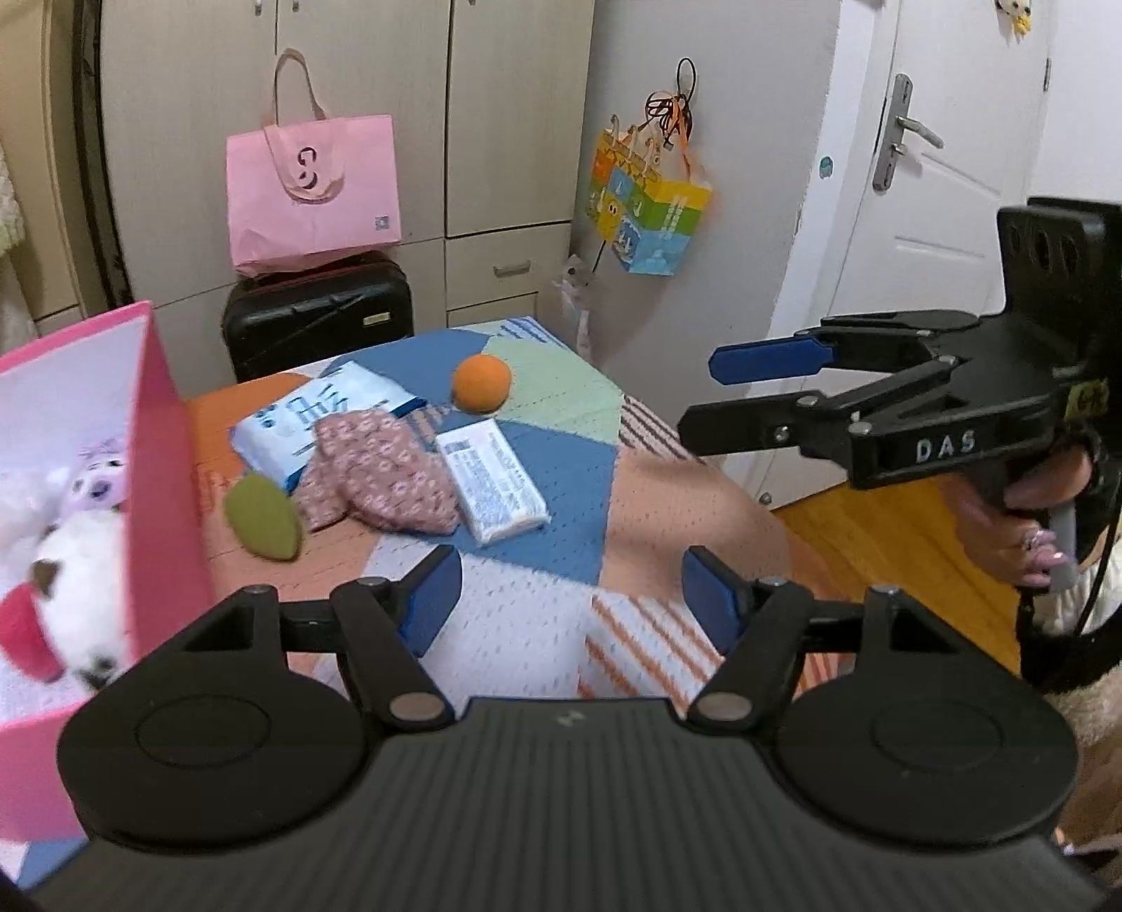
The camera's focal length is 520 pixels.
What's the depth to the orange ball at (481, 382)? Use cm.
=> ~35.9 centimetres
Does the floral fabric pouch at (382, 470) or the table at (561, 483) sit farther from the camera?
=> the table
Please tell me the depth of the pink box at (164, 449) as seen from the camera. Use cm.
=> ~21.9 centimetres
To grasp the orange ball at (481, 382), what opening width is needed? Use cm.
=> ~4.3 centimetres
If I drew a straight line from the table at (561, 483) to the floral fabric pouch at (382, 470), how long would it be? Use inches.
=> ~4.7 inches
